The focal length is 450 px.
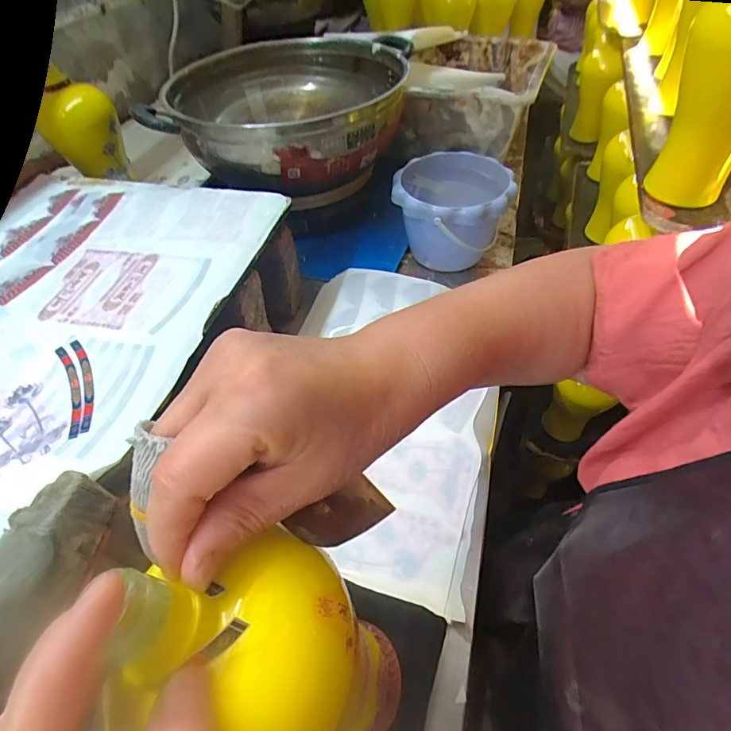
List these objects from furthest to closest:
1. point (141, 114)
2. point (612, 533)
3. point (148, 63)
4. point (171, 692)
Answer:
point (148, 63) > point (141, 114) > point (612, 533) > point (171, 692)

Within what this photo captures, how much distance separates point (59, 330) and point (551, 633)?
458 millimetres

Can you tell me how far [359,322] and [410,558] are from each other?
0.308 meters

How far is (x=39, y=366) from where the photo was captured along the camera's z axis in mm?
386

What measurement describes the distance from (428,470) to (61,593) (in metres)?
0.298

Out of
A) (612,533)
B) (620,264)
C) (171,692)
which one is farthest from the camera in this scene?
(620,264)

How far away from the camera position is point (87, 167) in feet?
2.117

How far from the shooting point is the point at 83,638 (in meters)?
0.123

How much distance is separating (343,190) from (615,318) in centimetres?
48.0

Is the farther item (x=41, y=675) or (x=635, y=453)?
(x=635, y=453)

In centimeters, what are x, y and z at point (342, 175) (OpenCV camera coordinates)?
(-3.1, -25.8, 60.6)

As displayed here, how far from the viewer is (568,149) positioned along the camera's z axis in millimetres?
1178

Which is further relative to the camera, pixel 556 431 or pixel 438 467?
pixel 556 431

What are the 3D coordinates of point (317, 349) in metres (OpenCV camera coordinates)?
(-0.019, -0.007, 0.181)

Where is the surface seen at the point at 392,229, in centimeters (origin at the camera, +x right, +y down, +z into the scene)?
(4.5, -22.2, 72.9)

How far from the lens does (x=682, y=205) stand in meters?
0.455

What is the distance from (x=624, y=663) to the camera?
20.1cm

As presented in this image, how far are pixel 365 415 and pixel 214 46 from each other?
1.193m

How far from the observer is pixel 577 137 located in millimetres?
1244

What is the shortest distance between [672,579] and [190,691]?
0.638 feet

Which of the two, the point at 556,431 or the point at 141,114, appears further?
the point at 556,431

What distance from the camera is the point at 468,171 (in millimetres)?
655

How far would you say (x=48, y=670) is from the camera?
117mm
